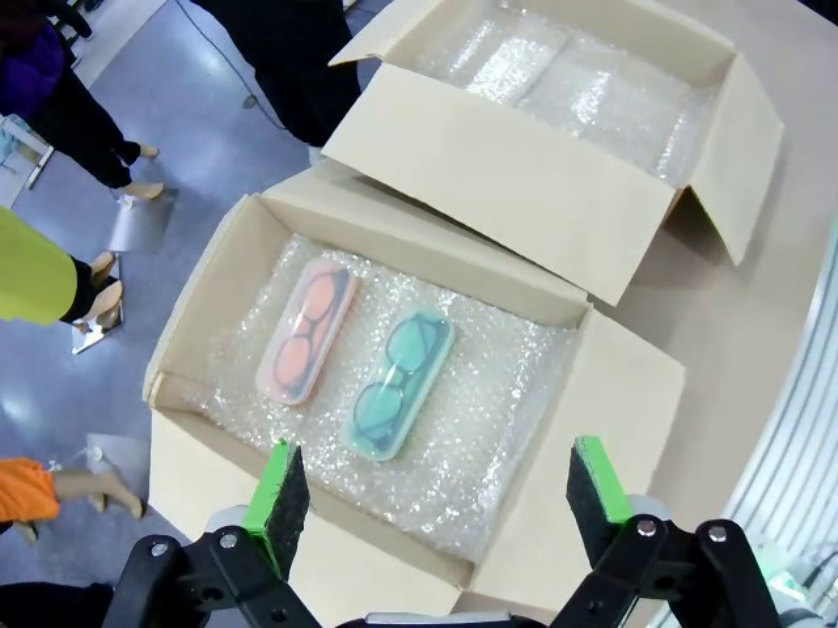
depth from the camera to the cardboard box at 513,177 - 0.429 m
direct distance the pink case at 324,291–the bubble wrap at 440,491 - 0.253 m
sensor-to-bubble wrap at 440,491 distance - 0.445 m
